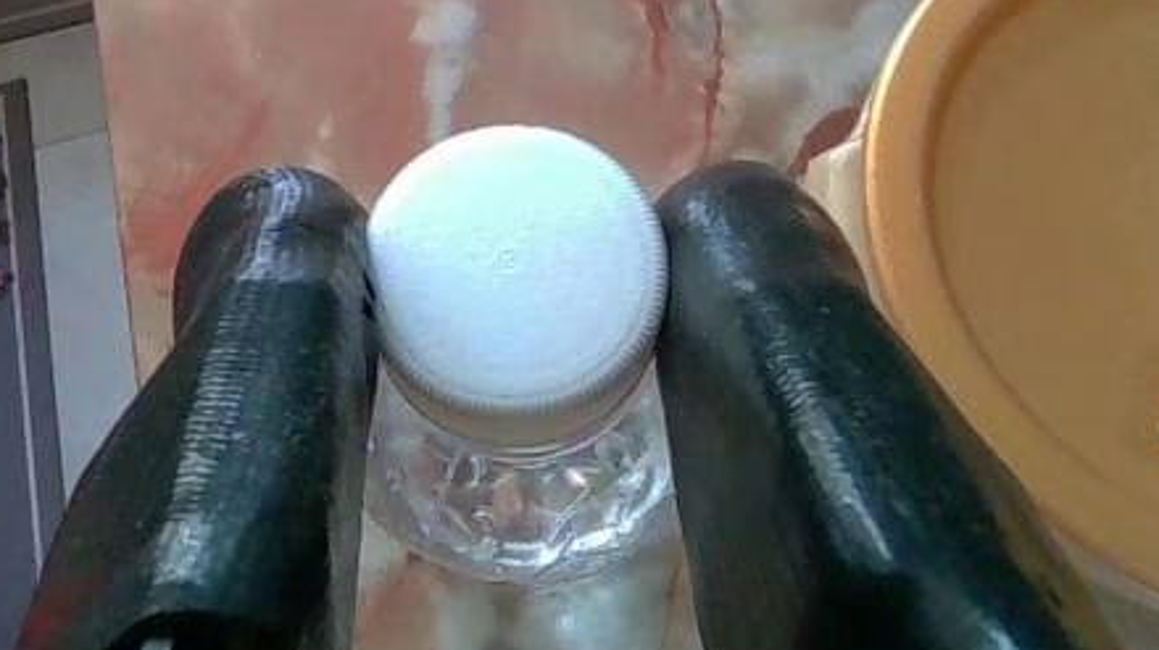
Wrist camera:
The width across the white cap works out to 25 mm.
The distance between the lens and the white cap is 93 mm.
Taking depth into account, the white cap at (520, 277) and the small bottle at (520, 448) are 16 mm apart.
